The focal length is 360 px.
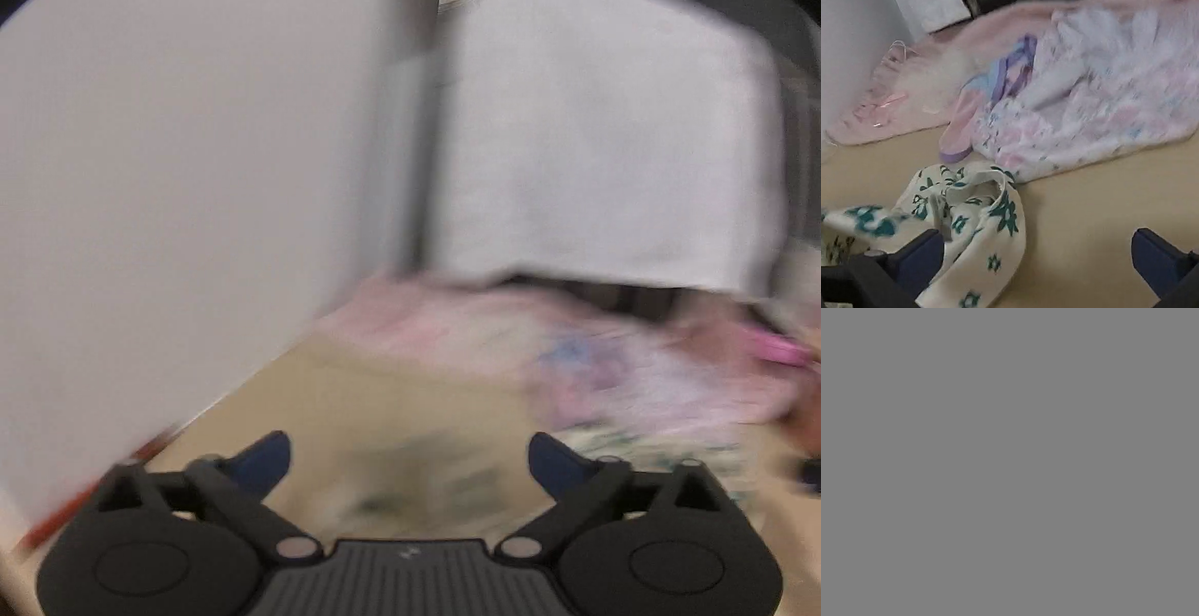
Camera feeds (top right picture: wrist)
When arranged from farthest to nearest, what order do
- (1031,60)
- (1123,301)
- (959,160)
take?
1. (1031,60)
2. (959,160)
3. (1123,301)

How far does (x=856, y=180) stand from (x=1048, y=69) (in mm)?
319

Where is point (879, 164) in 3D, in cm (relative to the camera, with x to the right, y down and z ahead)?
(-19.4, 1.5, 51.5)

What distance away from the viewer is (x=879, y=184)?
0.46m

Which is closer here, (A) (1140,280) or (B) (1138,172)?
(A) (1140,280)

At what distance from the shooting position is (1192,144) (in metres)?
0.29

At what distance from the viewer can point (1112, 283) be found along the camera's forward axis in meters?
0.22

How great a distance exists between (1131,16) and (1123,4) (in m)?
0.07

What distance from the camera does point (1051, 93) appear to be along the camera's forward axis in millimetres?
382

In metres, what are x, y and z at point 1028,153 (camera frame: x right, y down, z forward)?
(0.017, 0.000, 0.341)

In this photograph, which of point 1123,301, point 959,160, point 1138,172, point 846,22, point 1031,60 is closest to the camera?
point 1123,301

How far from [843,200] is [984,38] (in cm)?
38.2

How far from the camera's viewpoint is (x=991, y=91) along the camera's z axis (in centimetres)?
47.4

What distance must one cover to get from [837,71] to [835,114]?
0.316 feet

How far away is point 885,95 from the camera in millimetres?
683

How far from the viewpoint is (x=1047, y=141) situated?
345mm

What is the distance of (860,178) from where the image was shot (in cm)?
50.1

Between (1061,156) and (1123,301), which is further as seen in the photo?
(1061,156)

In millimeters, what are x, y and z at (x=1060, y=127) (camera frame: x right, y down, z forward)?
(49, -26, 353)

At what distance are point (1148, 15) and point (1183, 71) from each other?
170 mm

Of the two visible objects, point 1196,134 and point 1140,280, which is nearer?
point 1140,280

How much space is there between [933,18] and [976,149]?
16.91 inches

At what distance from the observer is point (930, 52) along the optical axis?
72.7 cm
